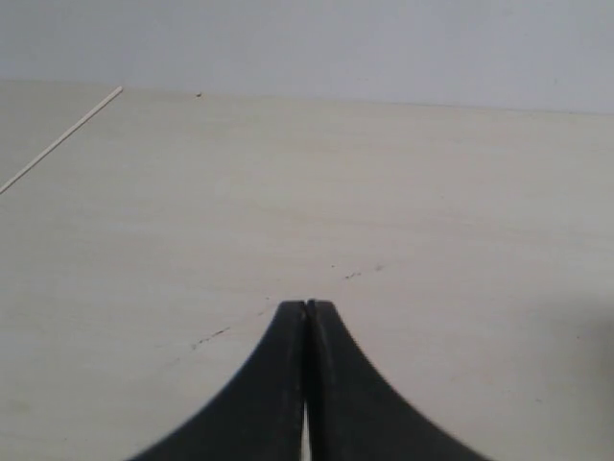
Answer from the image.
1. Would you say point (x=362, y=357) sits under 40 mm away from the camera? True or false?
False.
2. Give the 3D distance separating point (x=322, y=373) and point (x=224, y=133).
Roughly 528 mm.
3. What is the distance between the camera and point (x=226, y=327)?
Roughly 336 mm.
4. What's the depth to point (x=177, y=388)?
Roughly 296 mm.
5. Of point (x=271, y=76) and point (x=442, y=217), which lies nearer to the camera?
Point (x=442, y=217).
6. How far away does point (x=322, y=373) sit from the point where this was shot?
Roughly 83 mm.
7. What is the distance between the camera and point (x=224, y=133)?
Roughly 587 mm.
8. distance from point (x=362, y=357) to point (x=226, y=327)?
Roughly 261 mm.
